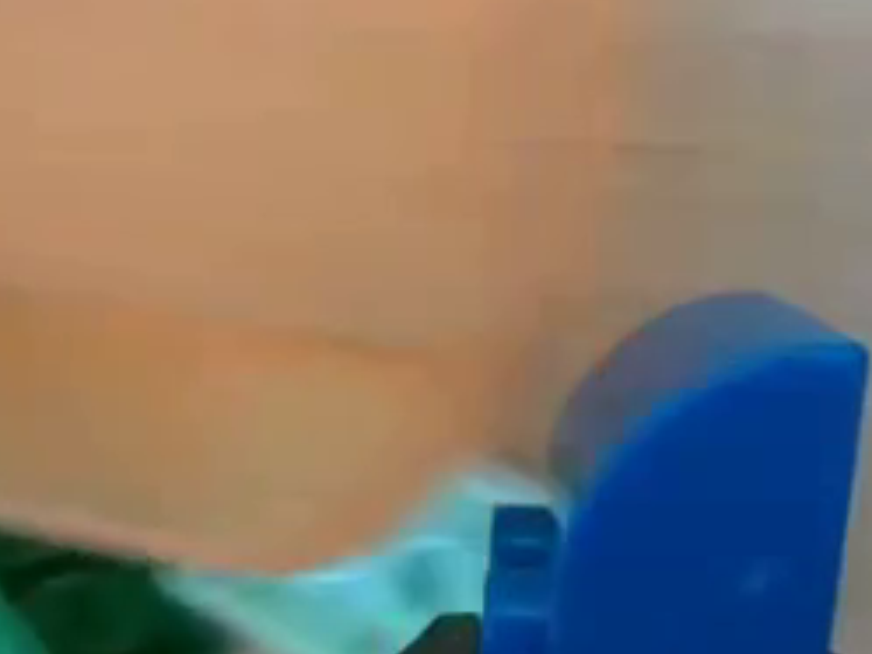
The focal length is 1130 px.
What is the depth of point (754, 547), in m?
0.077
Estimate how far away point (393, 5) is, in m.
0.140
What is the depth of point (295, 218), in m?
0.150
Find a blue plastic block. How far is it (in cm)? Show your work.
Position in the image: (660, 617)
Endpoints: (488, 609), (828, 652)
Size in pixels = √((828 − 488)² + (652 − 609)²) = 343 px
Real size ≈ 2.5 cm
Distance from the camera = focal length × real size / size in pixels = 1130 × 2.5 / 343 = 8.2 cm
